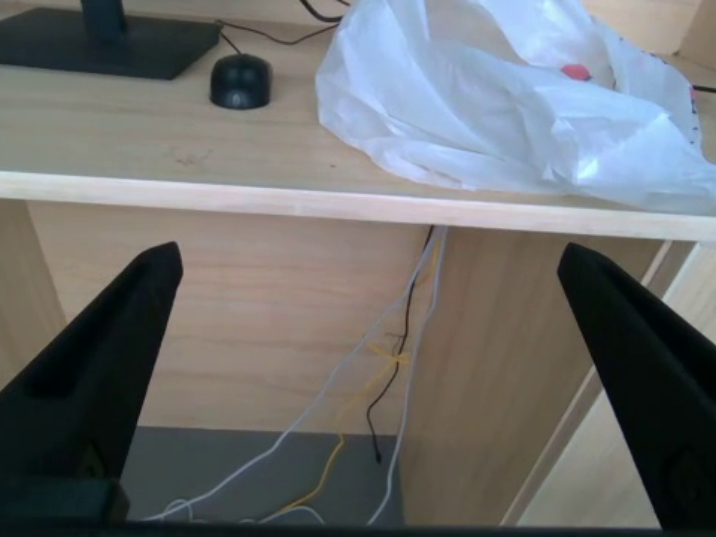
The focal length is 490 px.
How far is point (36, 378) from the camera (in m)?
0.079
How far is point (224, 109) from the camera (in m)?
0.398
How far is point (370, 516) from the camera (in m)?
1.044
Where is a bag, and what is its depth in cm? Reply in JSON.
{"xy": [492, 94], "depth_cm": 26.0}
